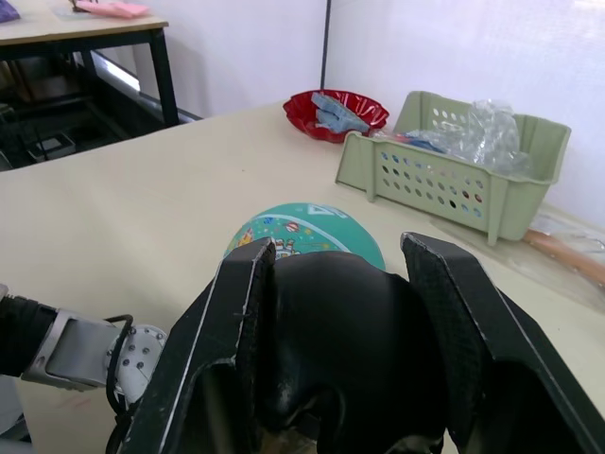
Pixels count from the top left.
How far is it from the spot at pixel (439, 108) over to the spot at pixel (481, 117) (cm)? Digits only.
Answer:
14
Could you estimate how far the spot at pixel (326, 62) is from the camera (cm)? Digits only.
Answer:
103
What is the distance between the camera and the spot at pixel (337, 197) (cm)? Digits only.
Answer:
62
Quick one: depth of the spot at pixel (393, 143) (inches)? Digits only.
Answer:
22
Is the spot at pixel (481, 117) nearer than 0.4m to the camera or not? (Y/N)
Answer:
N
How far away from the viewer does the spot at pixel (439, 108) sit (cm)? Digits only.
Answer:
71
